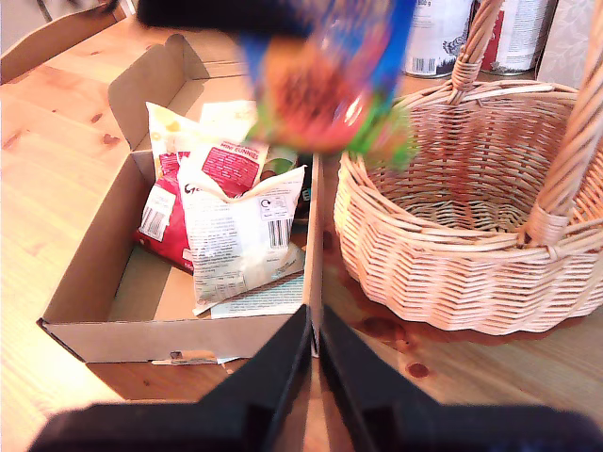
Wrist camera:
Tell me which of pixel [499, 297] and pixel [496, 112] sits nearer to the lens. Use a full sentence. Of pixel [496, 112] and pixel [499, 297], the one nearer the lens is pixel [499, 297].
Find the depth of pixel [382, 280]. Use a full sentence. From the lens, pixel [382, 280] is about 0.301 m away.
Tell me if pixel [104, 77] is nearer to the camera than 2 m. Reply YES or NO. YES
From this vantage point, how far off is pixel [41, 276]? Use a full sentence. Along the camera's viewing axis, pixel [41, 276] is 0.428 m out.
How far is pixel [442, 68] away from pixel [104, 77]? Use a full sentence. As the crow flies, pixel [442, 68] to pixel [104, 77] is 0.541 m.
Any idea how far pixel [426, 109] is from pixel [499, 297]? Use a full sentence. In the real scene, pixel [426, 109] and pixel [499, 297] are separated by 0.161 m, point to point.
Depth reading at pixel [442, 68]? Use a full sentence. Seen from the camera, pixel [442, 68] lies at a depth of 0.576 m.
